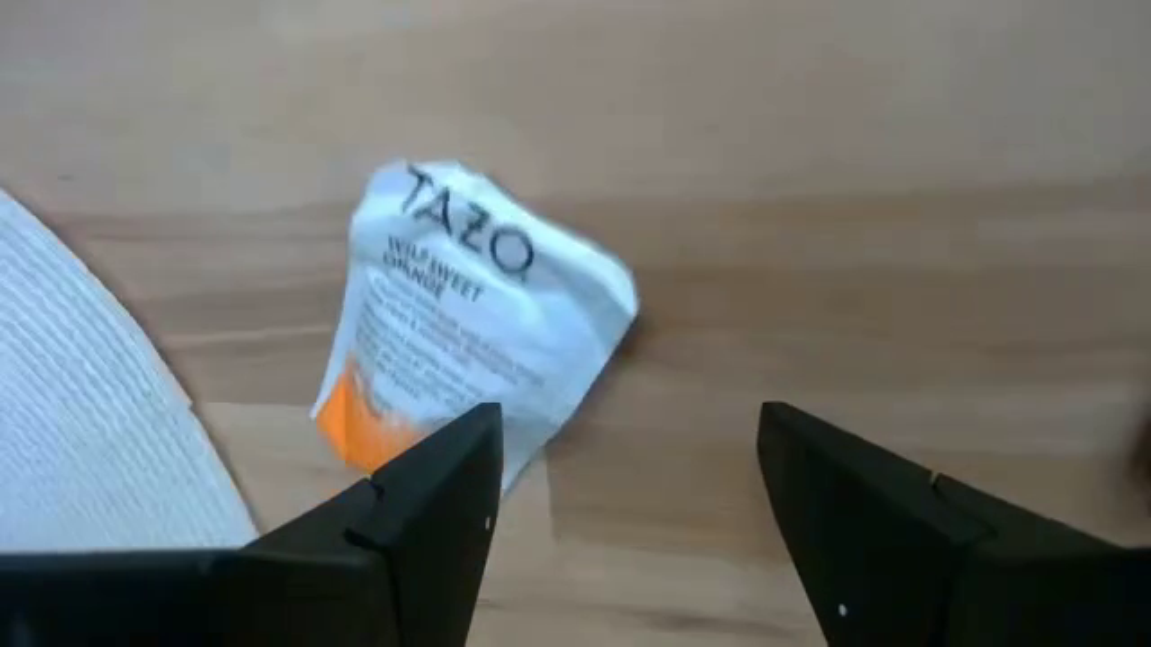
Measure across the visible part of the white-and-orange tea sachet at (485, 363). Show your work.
True size ≈ 6.0 cm
Edges: (347, 278), (572, 416)
Size in the image = √((572 − 347)² + (416 − 278)²) = 264 px
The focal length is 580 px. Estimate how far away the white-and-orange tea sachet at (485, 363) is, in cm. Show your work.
Depth = focal length × true size / size in the image = 580 × 6.0 / 264 = 13.2 cm
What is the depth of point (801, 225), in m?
0.104
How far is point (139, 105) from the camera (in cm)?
14.0
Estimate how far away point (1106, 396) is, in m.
0.098
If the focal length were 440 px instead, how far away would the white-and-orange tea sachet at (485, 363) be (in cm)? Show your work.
Depth = focal length × true size / size in the image = 440 × 6.0 / 264 = 10.0 cm
